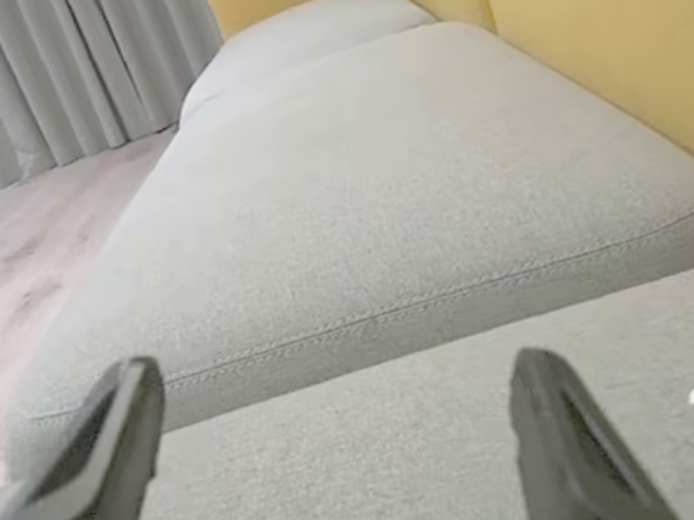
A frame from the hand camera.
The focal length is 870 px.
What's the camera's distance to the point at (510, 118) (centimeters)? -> Approximately 79.5 centimeters.
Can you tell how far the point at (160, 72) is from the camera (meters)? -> Approximately 3.616 meters.
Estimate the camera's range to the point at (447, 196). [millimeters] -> Approximately 643 millimeters.
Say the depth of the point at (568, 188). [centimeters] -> Approximately 61.1 centimeters.
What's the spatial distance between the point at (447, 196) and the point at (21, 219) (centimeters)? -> Approximately 255.8 centimeters.
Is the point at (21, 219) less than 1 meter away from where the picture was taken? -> No.
